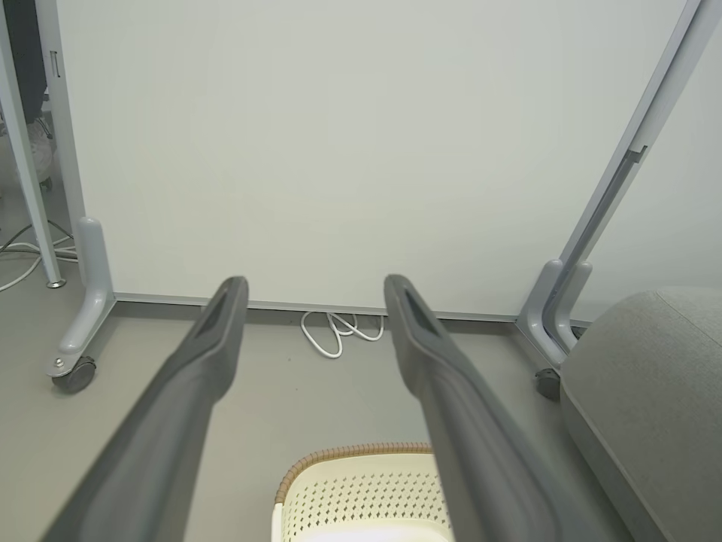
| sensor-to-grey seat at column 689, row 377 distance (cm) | 48.3 |
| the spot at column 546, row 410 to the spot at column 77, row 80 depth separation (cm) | 29.7 |
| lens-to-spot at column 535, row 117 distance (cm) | 65.5 |
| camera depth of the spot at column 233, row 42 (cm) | 51.0 |
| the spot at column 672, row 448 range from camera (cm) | 48.1 |
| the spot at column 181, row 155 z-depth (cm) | 58.0 |
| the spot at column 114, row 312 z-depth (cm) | 75.7 |
